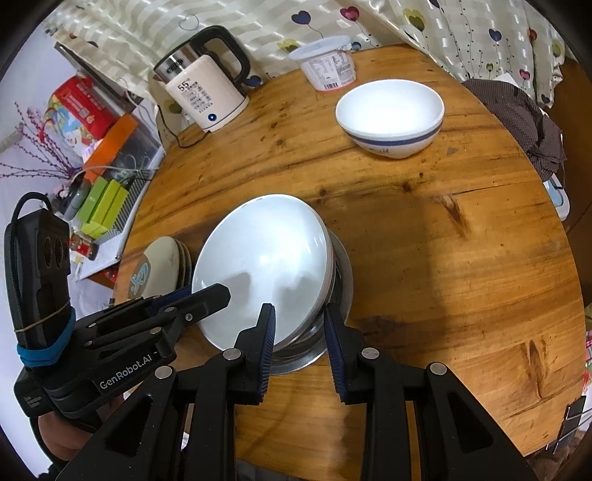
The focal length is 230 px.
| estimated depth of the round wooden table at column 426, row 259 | 6 inches |
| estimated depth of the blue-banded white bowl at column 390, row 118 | 8 inches |
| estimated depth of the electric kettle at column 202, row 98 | 15 inches |
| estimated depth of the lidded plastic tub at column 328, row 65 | 11 inches |
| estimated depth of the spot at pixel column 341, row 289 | 6 inches |
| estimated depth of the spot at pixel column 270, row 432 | 6 inches |
